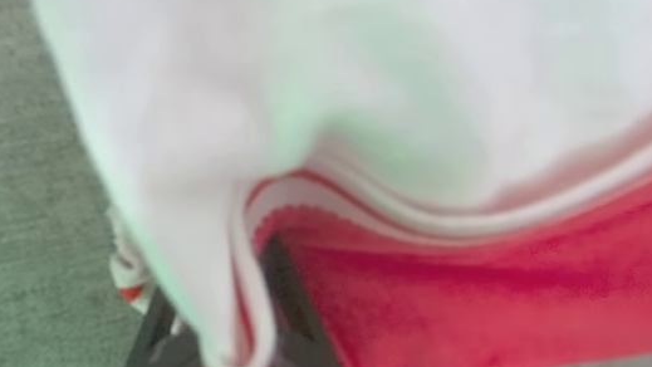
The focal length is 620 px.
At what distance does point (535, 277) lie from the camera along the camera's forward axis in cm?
10.6

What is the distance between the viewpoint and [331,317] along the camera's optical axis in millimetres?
98

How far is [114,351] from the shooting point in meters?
0.09

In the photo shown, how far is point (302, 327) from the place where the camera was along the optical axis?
0.08 m

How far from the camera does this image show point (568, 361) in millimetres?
109

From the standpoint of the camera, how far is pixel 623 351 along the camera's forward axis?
0.366 feet

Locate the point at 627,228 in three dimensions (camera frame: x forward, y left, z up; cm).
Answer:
(10.8, -4.8, -0.7)

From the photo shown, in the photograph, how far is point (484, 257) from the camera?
0.10 m

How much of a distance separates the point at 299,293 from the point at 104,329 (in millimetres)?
31

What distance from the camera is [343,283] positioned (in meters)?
0.10

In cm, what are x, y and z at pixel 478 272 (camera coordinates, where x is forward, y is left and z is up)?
(10.3, -2.3, -1.4)

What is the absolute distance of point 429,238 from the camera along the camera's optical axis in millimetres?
98

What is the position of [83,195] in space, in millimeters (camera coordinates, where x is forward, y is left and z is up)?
(86, 35, -2)

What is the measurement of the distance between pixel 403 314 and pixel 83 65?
0.203 ft

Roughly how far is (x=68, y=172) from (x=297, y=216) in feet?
0.11

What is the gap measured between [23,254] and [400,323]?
0.192 ft
